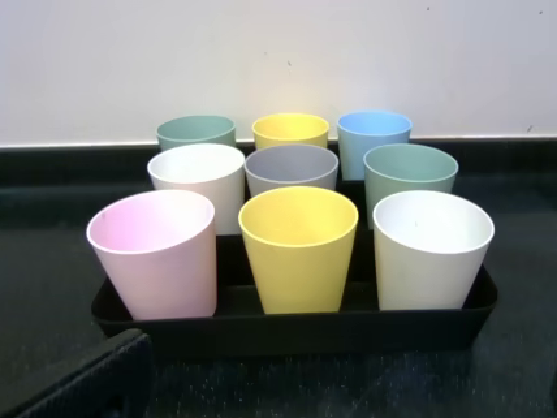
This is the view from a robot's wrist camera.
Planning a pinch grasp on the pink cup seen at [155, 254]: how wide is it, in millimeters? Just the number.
69
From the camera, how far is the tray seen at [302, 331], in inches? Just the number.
10.5
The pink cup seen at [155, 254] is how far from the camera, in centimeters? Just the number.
23.6
